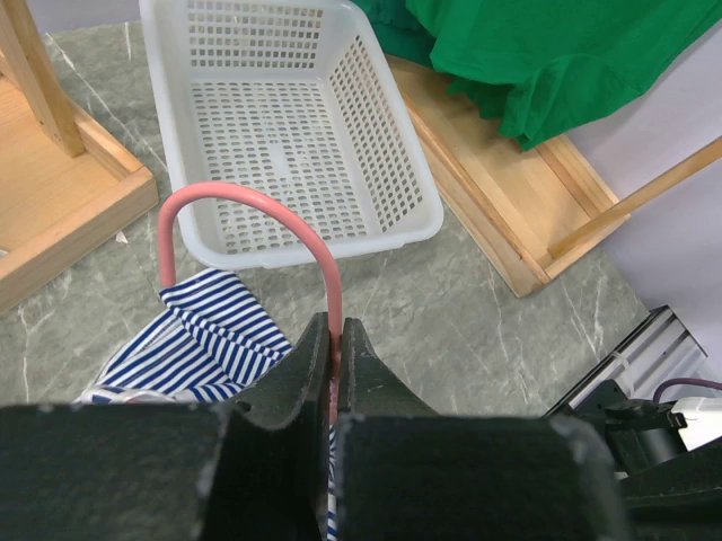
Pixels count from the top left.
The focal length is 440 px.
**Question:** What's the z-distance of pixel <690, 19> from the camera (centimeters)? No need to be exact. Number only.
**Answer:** 47

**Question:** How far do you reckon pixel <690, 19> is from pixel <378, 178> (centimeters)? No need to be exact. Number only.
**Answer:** 38

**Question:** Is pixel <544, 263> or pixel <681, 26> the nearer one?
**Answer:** pixel <681, 26>

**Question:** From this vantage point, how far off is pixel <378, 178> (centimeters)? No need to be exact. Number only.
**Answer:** 55

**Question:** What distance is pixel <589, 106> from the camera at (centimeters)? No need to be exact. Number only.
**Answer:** 58

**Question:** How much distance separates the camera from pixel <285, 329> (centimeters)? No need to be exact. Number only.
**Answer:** 48

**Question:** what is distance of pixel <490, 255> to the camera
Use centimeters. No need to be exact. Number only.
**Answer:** 60

